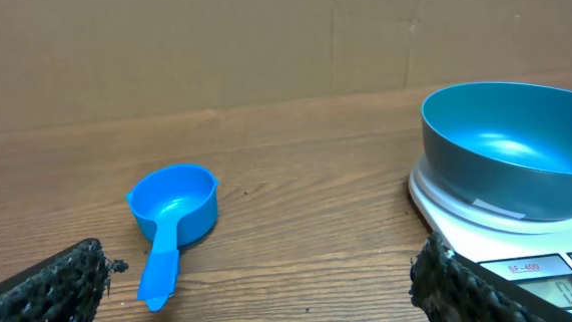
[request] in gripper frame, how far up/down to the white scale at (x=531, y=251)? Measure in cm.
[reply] 12.0 down
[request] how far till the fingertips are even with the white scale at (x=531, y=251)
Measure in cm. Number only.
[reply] 12.4
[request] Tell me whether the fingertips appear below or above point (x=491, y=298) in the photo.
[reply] above
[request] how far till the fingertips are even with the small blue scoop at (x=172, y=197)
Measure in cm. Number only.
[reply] 23.2
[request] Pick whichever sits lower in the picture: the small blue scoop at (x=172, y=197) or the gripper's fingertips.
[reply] the gripper's fingertips
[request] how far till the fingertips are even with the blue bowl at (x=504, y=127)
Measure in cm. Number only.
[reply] 25.5
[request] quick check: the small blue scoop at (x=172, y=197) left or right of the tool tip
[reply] left
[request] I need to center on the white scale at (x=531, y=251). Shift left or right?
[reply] right
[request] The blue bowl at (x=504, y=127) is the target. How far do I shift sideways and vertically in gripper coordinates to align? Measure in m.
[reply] 0.261 right, then 0.069 down
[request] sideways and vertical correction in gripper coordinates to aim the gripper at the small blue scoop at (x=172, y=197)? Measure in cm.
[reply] 10.6 left, then 14.5 down
